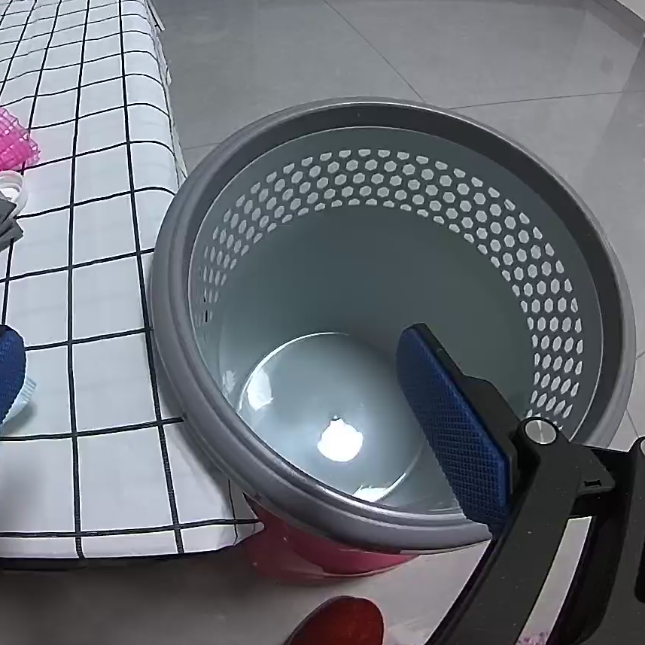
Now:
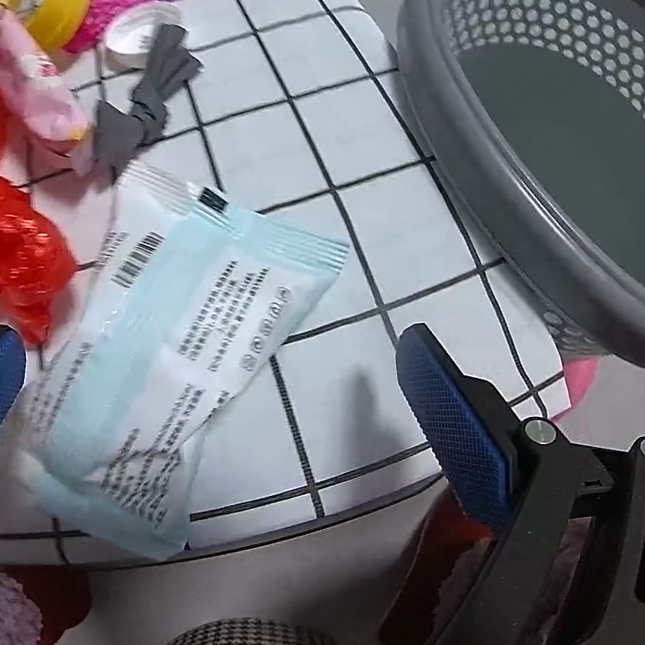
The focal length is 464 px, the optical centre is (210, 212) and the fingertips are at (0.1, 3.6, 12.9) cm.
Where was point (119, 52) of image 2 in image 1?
out of view
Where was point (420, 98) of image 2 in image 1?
[154, 282]
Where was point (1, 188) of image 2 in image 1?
out of view
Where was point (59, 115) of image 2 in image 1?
out of view
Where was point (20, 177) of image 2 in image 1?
out of view
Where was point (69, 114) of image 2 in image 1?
out of view
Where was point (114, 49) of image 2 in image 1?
out of view
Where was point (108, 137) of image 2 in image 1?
out of view
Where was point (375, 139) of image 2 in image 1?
[114, 308]
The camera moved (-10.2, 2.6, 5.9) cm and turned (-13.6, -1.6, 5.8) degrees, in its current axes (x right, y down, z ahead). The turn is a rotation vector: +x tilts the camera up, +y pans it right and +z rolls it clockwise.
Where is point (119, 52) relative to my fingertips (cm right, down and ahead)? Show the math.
Match in image 1: out of view, so can't triangulate
Depth by eye ≈ 20.7 cm
Right of the camera ≈ -4.3 cm
Down from the camera ≈ -7.6 cm
Offset = (right, down, depth) - fingertips = (-4.3, -7.6, 20.7) - (0.1, 3.6, 12.9) = (-4.4, -11.2, 7.8) cm
If I closed now, would that point be between the fingertips? no
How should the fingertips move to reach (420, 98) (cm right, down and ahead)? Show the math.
Match in image 1: (154, 282)
Lens distortion: too large to triangulate
Depth by eye ≈ 16.1 cm
Right of the camera ≈ 8.0 cm
Down from the camera ≈ -4.4 cm
Offset = (right, down, depth) - fingertips = (8.0, -4.4, 16.1) - (0.1, 3.6, 12.9) = (7.9, -8.0, 3.2) cm
If I closed now, would that point be between the fingertips? no
